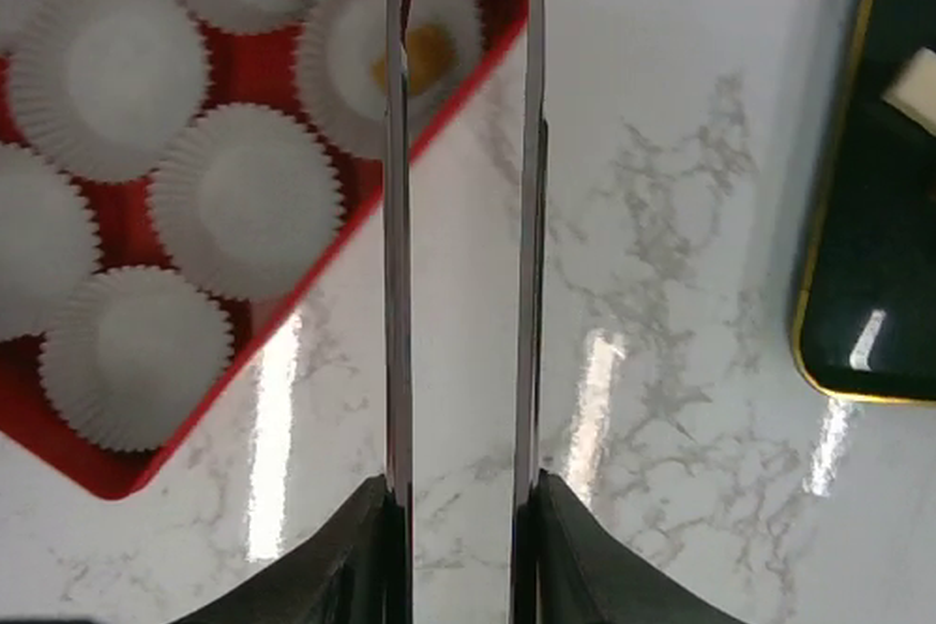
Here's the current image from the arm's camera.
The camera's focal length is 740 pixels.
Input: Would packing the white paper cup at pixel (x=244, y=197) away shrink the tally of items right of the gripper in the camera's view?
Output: no
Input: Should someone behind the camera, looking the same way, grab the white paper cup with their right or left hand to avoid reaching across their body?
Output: left
